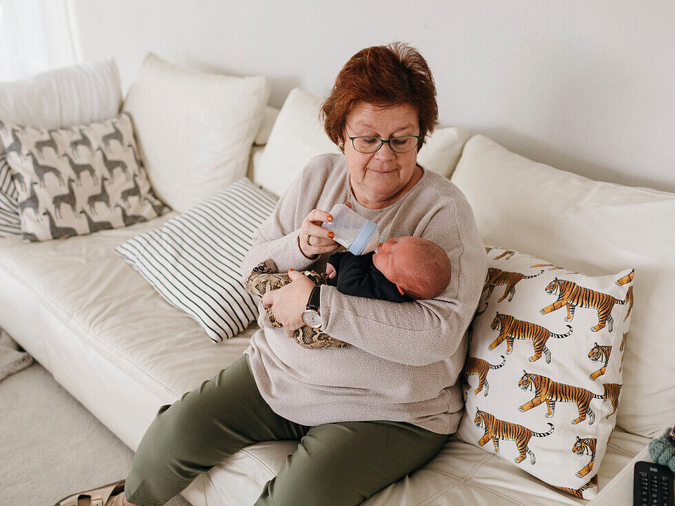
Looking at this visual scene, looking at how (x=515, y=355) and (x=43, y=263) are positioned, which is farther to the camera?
(x=43, y=263)

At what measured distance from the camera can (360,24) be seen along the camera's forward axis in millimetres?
1978

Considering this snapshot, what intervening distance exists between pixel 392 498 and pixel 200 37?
7.16 feet

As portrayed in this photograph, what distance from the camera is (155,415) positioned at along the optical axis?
153cm

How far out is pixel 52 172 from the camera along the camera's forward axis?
2092 mm

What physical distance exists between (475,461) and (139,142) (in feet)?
6.10

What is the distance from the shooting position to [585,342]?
1.21 meters

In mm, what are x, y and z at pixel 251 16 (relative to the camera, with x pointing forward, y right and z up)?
(2334, -355, 982)

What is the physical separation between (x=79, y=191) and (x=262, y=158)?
72 centimetres

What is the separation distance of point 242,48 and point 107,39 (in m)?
1.09

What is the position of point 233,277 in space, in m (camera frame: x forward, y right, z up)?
(1.73, -0.32, -0.08)

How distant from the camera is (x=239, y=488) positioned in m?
1.33

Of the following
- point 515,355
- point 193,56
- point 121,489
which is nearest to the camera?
point 515,355

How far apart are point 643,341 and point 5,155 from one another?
222 cm

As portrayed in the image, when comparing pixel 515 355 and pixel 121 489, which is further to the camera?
pixel 121 489

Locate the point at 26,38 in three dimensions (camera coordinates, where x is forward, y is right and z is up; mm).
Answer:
(3088, -1721, 1190)

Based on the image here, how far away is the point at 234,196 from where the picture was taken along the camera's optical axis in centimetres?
201

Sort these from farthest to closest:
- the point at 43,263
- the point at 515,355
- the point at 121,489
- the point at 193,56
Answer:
the point at 193,56 → the point at 43,263 → the point at 121,489 → the point at 515,355

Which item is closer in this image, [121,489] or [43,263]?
[121,489]

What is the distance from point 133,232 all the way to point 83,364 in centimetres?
63

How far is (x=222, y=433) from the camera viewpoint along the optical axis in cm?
131

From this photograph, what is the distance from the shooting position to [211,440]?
4.26 ft

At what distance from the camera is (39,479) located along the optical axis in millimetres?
1680
